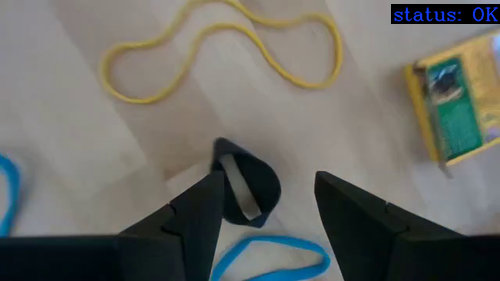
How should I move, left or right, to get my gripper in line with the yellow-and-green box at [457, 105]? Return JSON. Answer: {"answer": "right"}
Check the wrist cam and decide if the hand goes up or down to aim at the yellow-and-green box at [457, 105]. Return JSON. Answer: {"answer": "up"}
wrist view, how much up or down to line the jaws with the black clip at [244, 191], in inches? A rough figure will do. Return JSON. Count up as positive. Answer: {"up_in": -1}
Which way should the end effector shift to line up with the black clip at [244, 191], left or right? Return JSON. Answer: {"answer": "left"}
